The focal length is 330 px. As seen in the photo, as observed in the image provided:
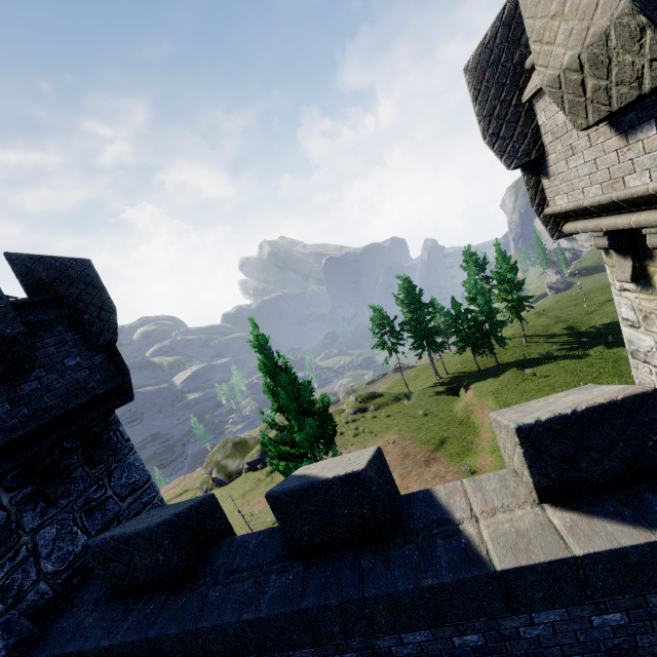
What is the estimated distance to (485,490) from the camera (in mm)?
4066

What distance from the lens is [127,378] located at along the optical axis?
7312 millimetres

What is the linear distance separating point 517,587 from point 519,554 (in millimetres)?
291

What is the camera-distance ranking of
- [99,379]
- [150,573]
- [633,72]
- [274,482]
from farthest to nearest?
[274,482] > [99,379] > [150,573] > [633,72]

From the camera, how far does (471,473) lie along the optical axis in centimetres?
2275

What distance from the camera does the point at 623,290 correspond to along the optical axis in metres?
5.11

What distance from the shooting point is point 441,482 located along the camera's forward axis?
74.4 feet

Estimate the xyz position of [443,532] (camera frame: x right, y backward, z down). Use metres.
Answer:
(1.32, -3.74, 2.32)

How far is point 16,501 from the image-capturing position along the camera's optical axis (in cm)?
522

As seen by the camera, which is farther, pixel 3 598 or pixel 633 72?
pixel 3 598

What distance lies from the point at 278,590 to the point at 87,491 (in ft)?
15.3

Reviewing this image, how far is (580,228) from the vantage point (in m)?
4.89

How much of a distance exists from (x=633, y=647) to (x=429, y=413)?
31.7m

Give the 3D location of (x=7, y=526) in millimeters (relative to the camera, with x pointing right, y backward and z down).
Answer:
(-4894, -5012, 3015)

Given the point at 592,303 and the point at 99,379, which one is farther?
the point at 592,303

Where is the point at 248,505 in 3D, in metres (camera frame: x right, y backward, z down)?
(-8.57, -35.38, 19.07)

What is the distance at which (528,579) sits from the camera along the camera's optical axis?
3107 mm

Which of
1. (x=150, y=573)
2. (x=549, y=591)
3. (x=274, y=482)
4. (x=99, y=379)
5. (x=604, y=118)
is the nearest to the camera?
(x=549, y=591)

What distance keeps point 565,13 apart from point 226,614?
23.4 feet

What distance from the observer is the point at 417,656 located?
3506mm

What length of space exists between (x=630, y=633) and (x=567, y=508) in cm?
111

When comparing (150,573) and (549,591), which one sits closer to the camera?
(549,591)

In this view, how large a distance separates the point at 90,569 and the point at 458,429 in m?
28.4
